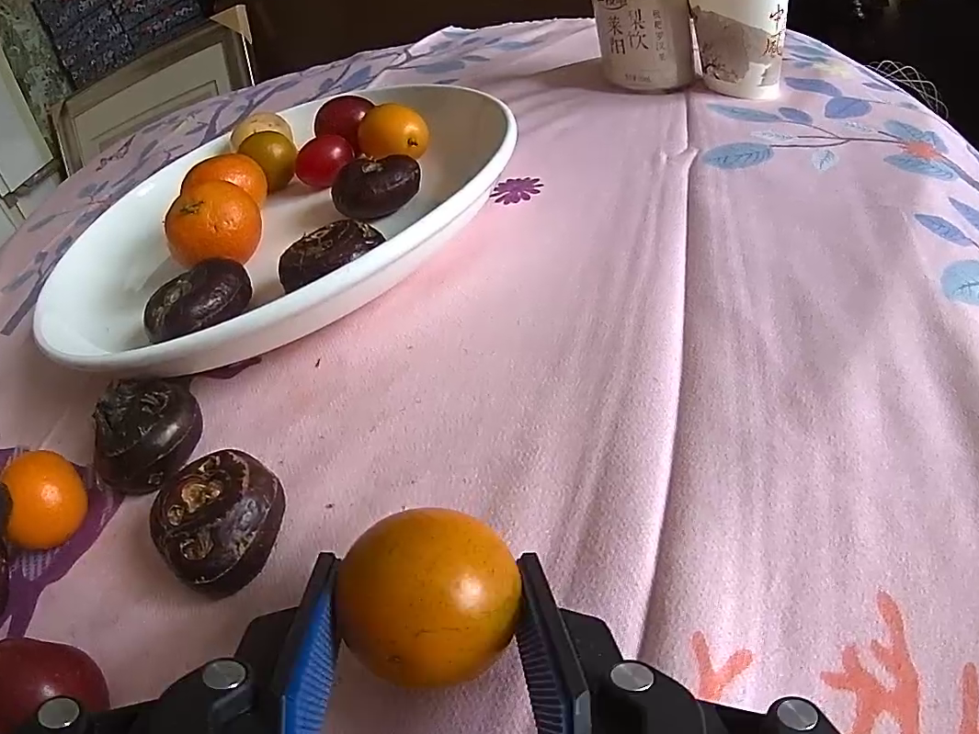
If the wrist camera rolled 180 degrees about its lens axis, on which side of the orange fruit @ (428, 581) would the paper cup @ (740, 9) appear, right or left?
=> left
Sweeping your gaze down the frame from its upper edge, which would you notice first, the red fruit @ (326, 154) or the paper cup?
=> the paper cup
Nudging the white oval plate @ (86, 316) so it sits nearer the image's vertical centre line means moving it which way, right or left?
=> right
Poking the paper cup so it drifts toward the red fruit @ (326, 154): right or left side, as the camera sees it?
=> right
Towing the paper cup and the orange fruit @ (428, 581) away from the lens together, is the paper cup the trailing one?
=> no
